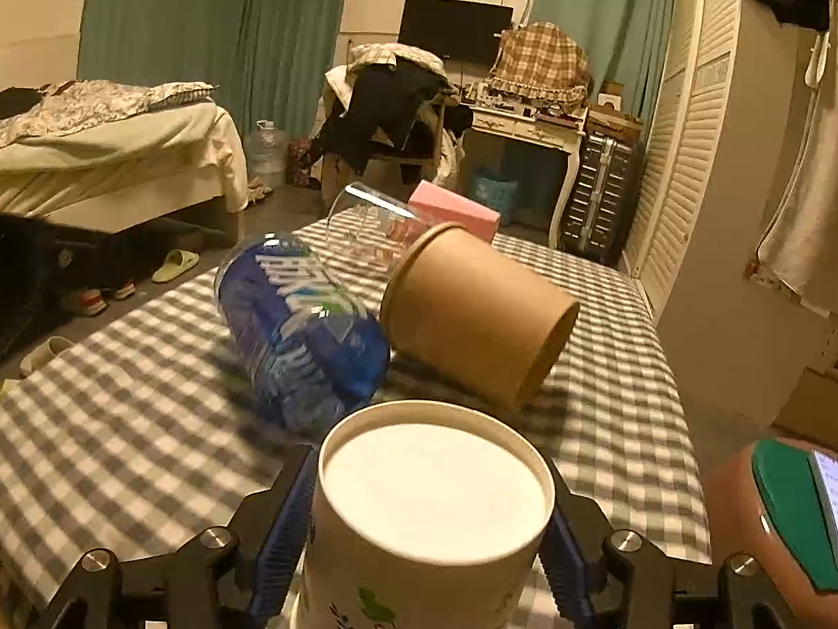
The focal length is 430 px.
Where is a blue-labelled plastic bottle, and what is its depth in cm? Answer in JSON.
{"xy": [310, 350], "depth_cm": 17.3}
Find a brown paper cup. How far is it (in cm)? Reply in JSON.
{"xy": [465, 309], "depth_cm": 21.3}
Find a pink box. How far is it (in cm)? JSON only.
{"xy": [434, 197], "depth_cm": 44.7}
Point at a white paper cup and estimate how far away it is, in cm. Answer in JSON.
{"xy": [430, 501], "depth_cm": 8.5}
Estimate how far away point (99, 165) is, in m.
0.885
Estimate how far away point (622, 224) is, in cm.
217.0
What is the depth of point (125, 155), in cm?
95.1
